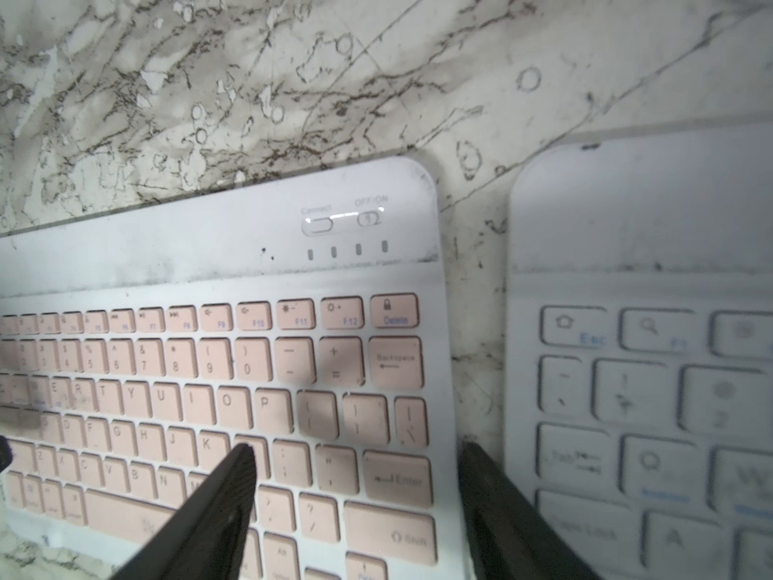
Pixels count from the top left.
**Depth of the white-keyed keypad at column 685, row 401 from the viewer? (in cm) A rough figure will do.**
About 8 cm

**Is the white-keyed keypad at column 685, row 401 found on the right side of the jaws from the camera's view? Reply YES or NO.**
YES

